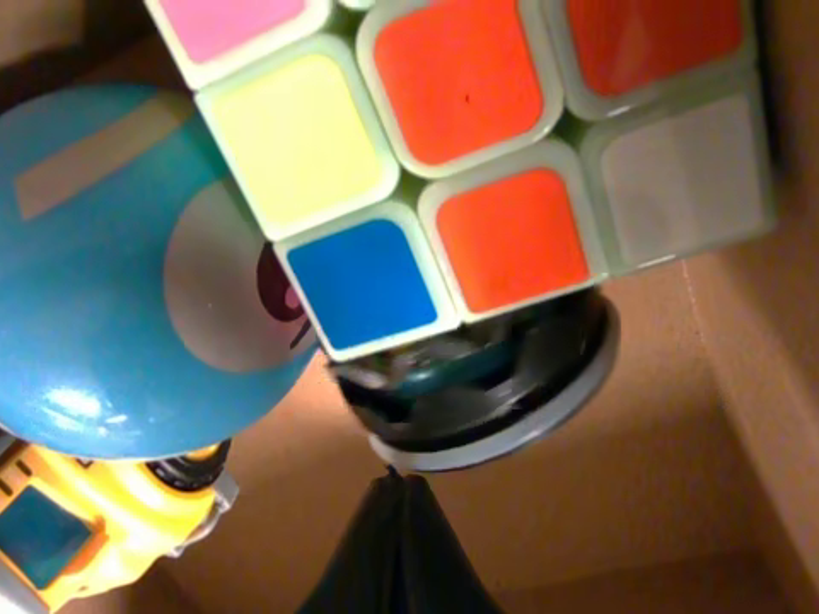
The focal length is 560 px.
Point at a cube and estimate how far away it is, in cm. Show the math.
Pixel: (290, 116)
Edges: (267, 61), (337, 216)
Apparent size = √((337 - 267)² + (216 - 61)²) = 170 px
True size ≈ 1.8 cm
Distance from the camera = focal length × true size / apparent size = 560 × 1.8 / 170 = 5.9 cm
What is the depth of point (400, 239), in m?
0.07
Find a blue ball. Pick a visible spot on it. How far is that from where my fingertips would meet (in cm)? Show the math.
Where the fingertips would meet: at (399, 504), depth ≈ 9.5 cm
Blue ball: at (113, 321), depth ≈ 6.7 cm
Forward = object depth - fingertip depth = 6.7 - 9.5 = -2.8 cm
Right of the fingertips ≈ -3.4 cm
Down from the fingertips ≈ -3.2 cm
Total distance = √(forward² + right² + down²) = √((-2.8)² + (-3.4)² + (-3.2)²) = 5.4 cm
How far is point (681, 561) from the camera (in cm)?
16.2
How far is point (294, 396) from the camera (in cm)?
15.3
